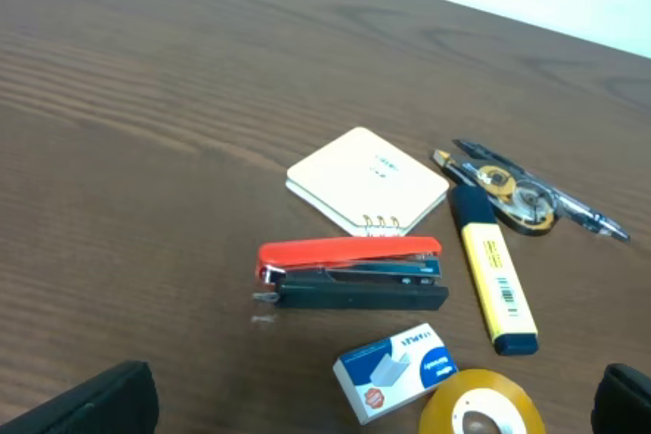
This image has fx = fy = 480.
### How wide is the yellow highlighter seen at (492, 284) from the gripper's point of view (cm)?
2.6

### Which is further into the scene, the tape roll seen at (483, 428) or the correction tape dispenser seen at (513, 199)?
correction tape dispenser

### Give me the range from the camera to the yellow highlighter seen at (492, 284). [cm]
26.9

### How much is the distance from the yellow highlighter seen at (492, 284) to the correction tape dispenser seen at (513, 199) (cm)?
8.4

